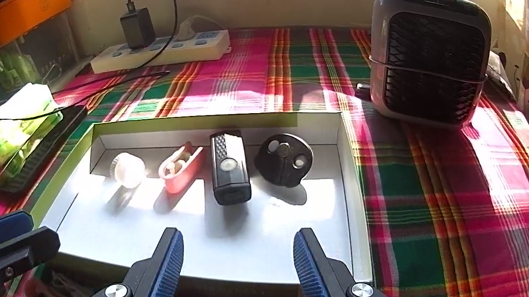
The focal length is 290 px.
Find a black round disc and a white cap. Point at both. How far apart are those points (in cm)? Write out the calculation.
Black round disc: at (285, 160), depth ~ 22.1 cm
White cap: at (128, 169), depth ~ 23.4 cm
Difference across the image ~ 12.9 cm
Depth difference = 23.4 - 22.1 = 1.3 cm
Distance = sqrt(difference across the image**2 + depth difference**2) = sqrt(12.9**2 + 1.3**2) = 13.0 cm
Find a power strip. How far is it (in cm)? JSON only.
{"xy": [163, 51], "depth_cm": 43.6}
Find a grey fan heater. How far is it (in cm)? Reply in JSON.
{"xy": [429, 57], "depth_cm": 19.8}
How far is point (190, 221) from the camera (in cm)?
21.3
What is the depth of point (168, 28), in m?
0.542
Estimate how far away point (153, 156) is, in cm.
27.3
